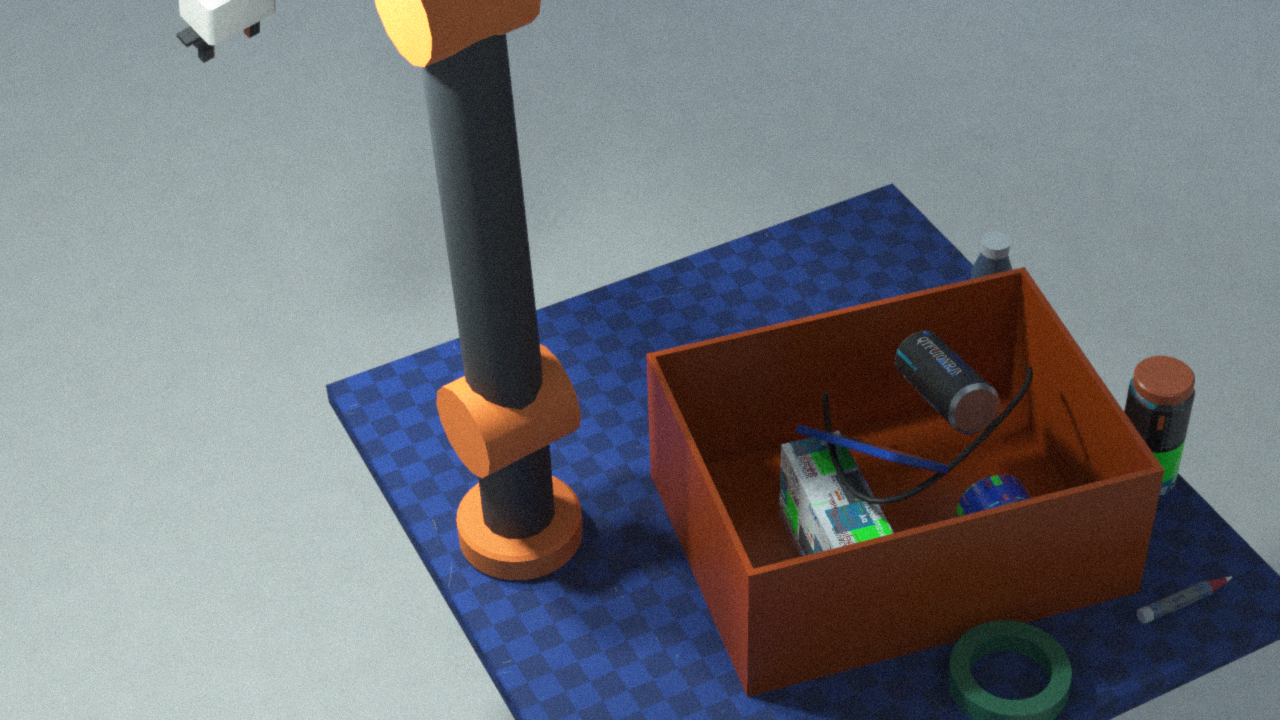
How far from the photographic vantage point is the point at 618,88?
4160mm

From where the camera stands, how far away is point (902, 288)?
7.708 ft

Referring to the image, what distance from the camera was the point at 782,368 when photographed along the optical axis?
6.869 feet

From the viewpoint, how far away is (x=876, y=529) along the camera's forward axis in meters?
1.946

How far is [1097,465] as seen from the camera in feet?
6.656

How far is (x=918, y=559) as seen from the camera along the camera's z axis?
1.879 metres

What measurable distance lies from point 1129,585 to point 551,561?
55.7cm

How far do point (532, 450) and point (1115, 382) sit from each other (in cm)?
179.6

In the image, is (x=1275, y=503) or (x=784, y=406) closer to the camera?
(x=784, y=406)

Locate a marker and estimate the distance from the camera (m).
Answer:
[1179, 600], 1.991 m

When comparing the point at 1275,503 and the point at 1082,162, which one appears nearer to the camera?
the point at 1275,503

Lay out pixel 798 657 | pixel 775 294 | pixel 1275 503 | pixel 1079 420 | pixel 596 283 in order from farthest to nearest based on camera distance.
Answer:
pixel 596 283
pixel 1275 503
pixel 775 294
pixel 1079 420
pixel 798 657

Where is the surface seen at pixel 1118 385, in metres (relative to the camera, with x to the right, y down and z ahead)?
(0.802, 0.043, 3.505)

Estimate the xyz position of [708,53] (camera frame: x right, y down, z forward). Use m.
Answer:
(0.139, -0.621, 4.240)

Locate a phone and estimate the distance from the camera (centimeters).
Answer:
[872,449], 190.5 centimeters

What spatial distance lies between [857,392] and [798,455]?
161 mm

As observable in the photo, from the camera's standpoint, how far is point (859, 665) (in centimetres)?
195.9

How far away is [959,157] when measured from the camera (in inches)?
156.24

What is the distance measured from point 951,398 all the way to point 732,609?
286mm
